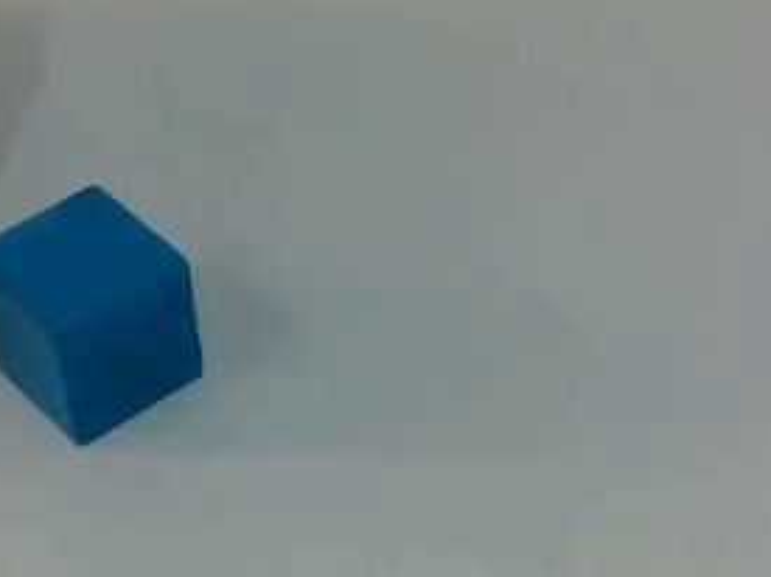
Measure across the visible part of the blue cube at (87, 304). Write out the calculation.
True span ≈ 6.7 cm
Opposite edges: (40, 213), (142, 409)
Span in the image = √((142 - 40)² + (409 - 213)²) = 221 px
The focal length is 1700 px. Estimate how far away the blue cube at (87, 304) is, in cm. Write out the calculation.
Depth = focal length · true span / span in the image = 1700 · 6.7 / 221 = 51.5 cm
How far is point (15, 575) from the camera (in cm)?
49.6
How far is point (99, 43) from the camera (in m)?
0.664
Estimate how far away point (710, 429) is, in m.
0.517
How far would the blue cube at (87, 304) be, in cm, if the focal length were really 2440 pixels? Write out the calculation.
Depth = focal length · true span / span in the image = 2440 · 6.7 / 221 = 74.0 cm
